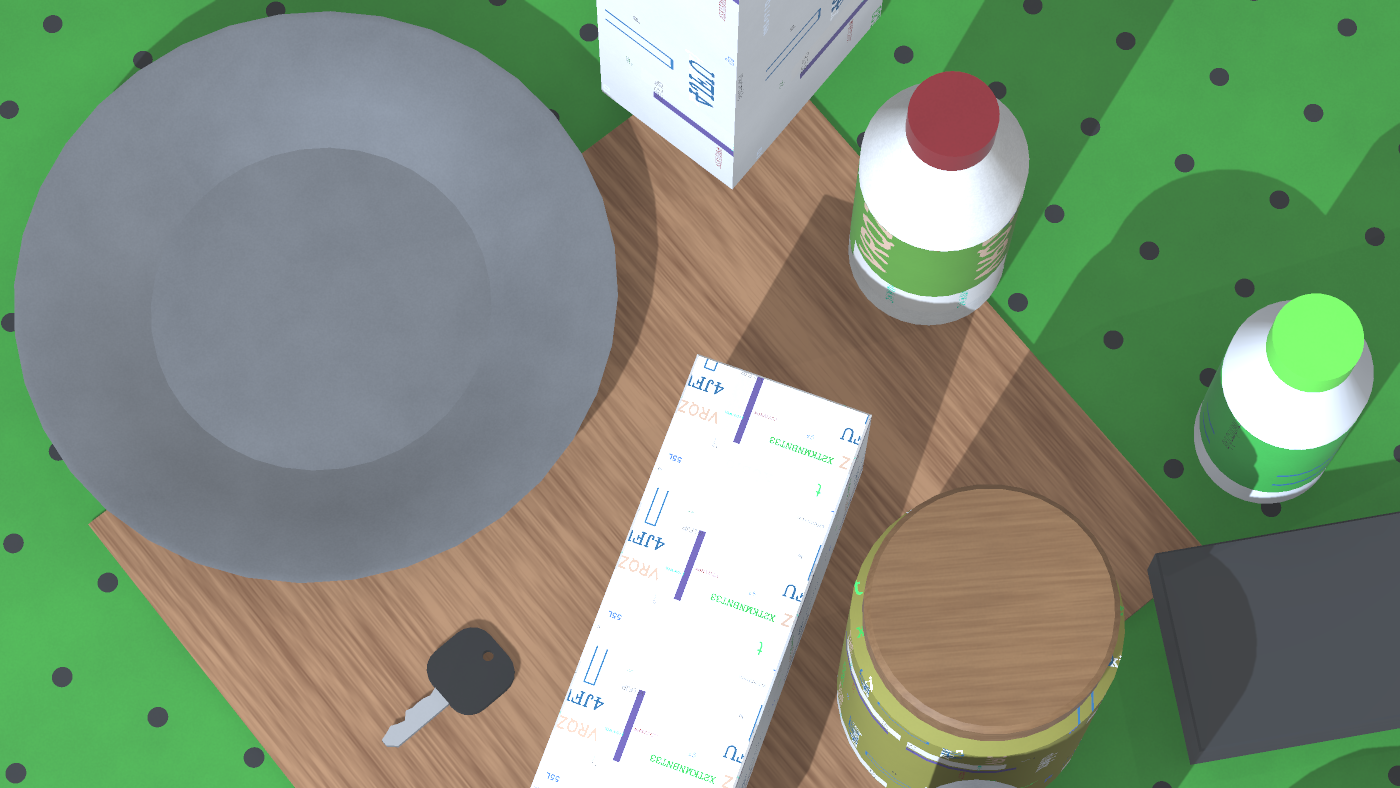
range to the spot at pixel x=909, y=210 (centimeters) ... 117
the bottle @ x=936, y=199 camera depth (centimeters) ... 116
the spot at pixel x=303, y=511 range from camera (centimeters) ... 123
